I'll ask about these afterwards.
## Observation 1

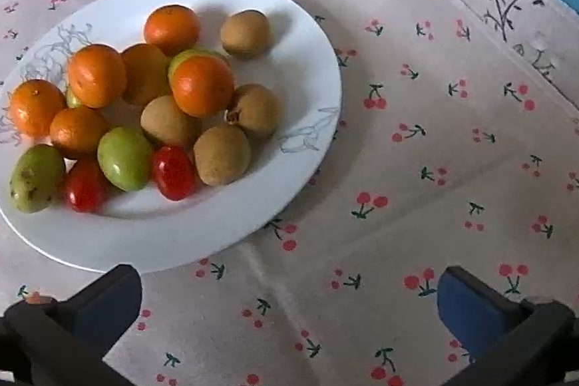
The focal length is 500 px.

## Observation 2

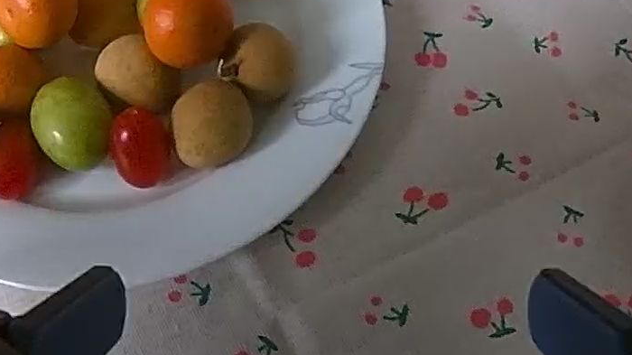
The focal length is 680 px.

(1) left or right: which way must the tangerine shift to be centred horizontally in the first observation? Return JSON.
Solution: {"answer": "right"}
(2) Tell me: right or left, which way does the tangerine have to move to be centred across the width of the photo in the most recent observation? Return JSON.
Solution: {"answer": "right"}
